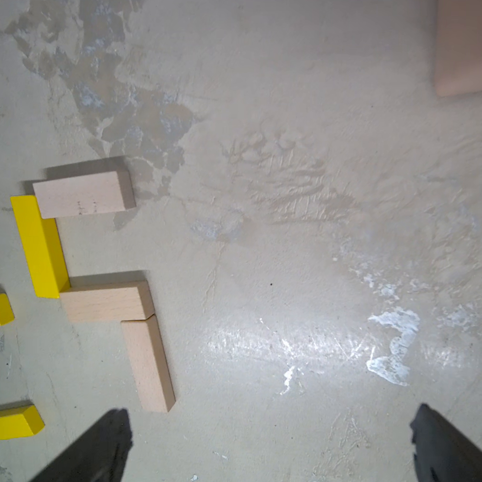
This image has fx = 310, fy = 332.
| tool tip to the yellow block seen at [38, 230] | 284 millimeters. |
